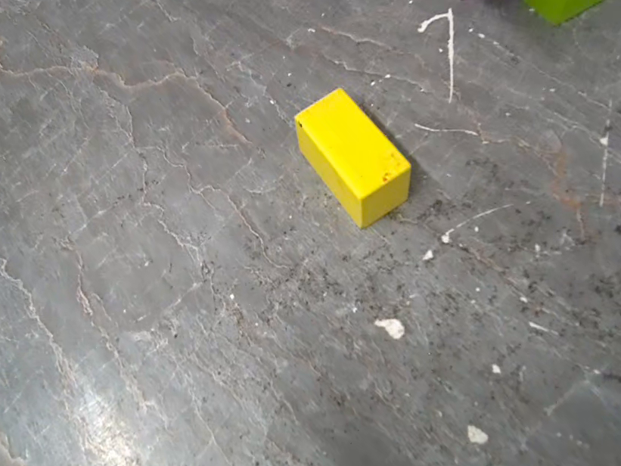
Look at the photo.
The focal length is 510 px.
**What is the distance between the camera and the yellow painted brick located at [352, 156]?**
Its depth is about 24.6 centimeters.

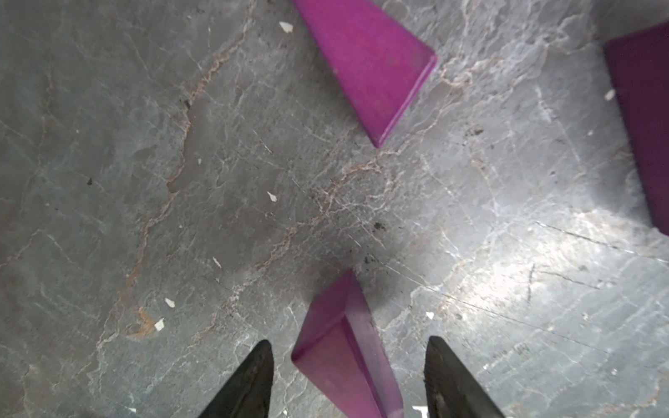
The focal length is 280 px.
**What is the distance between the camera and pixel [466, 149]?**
Its depth is about 9.4 centimeters.

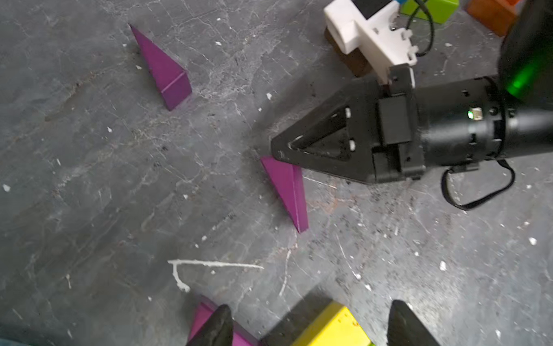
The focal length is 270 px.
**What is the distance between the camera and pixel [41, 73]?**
Its depth is about 24.2 centimeters.

